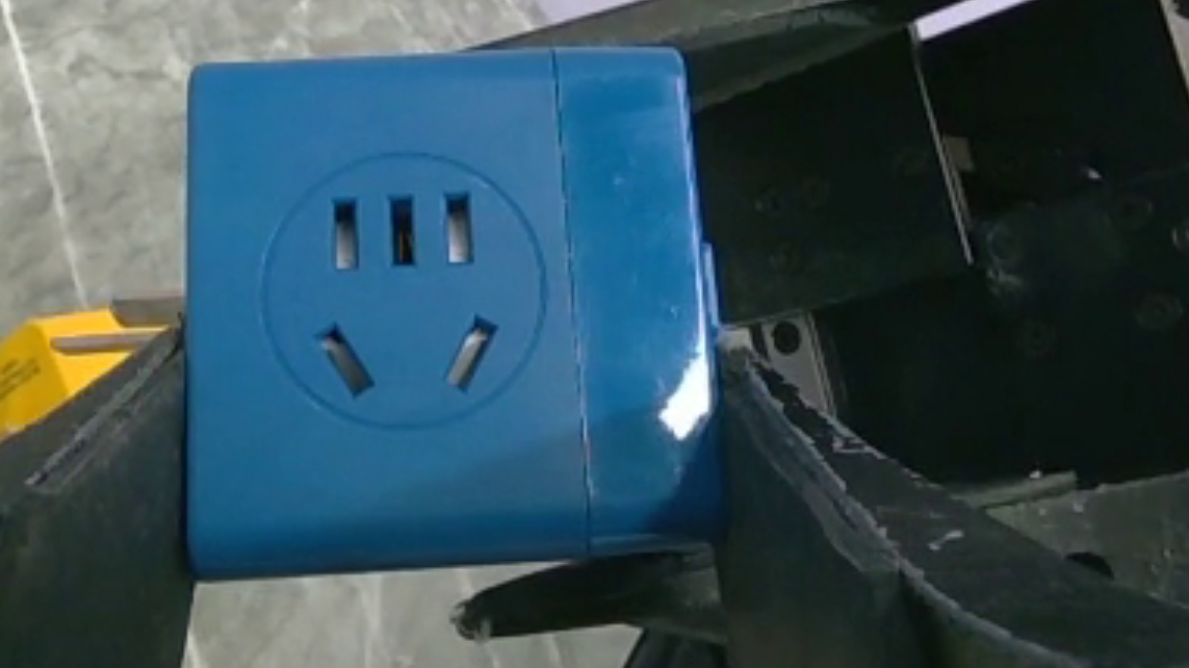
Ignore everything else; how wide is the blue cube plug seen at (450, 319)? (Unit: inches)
2.3 in.
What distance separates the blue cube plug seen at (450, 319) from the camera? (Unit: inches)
5.2 in.
